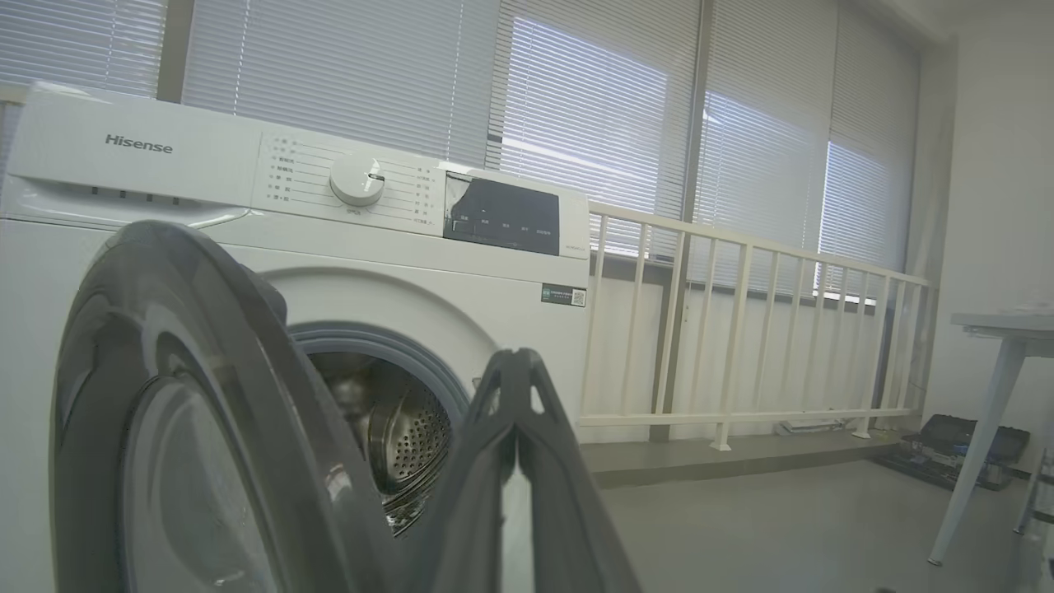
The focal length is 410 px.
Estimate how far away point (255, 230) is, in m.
0.390
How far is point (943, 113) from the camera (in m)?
1.982
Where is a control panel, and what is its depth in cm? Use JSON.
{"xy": [345, 182], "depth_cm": 40.8}
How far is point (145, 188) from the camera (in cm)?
35.6
